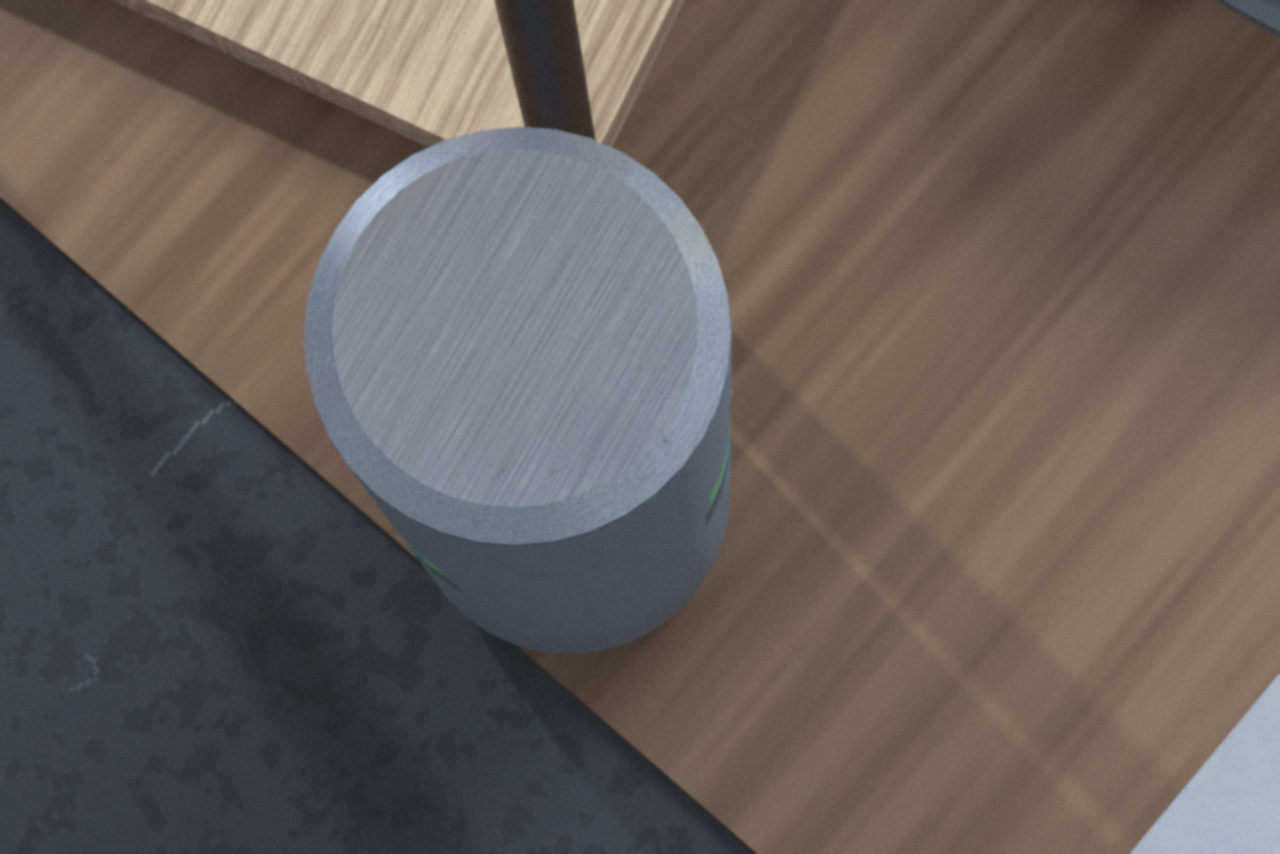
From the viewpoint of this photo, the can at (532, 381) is 35.9 cm away.
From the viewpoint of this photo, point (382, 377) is 36.0 cm away.
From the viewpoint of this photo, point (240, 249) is 50.2 cm away.
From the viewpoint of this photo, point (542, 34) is 38.8 cm away.
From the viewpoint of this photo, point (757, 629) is 48.8 cm away.
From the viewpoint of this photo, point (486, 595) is 41.9 cm away.
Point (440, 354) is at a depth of 36.0 cm.
